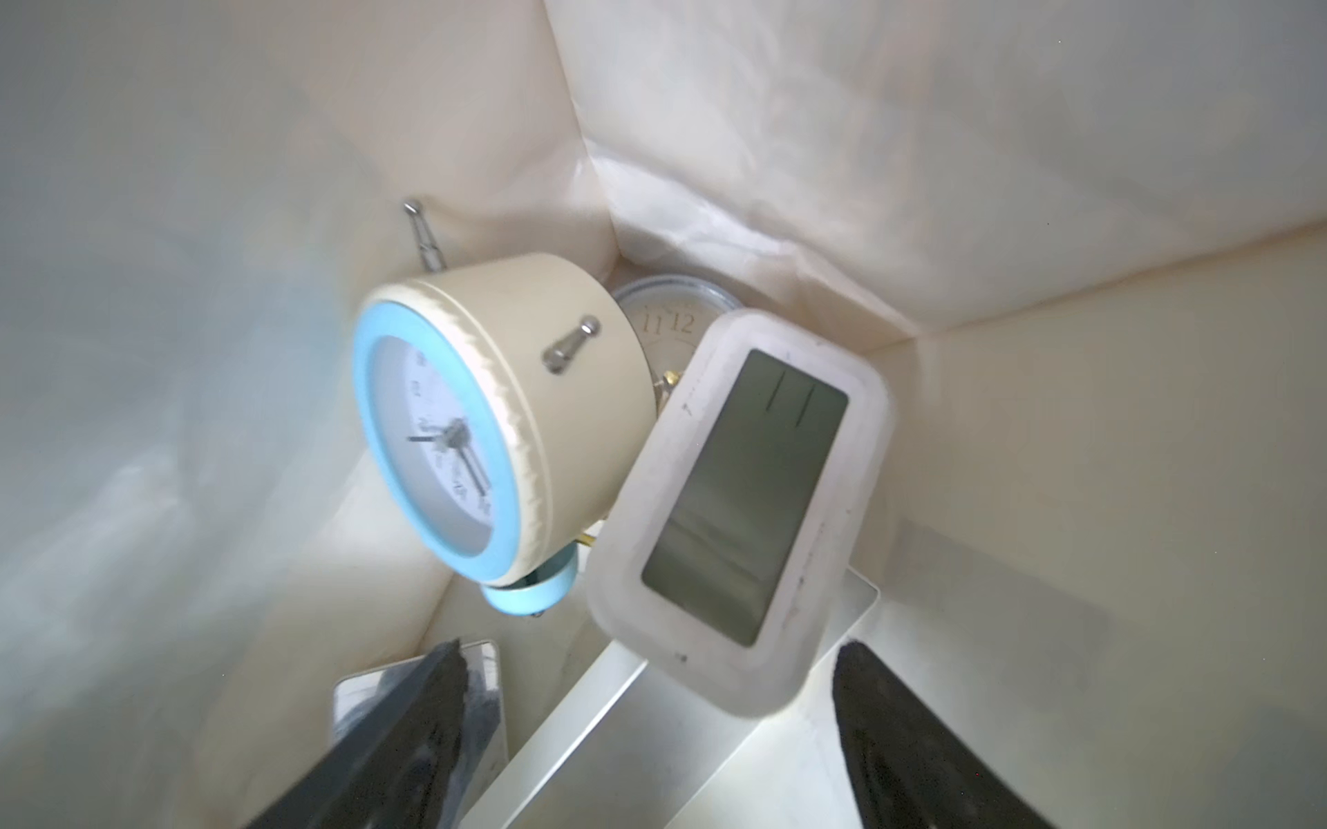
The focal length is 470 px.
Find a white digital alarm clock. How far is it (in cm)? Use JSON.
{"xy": [721, 554], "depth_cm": 10.9}
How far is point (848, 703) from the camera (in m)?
0.091
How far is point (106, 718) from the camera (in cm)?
12.0
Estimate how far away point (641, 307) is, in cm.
18.2
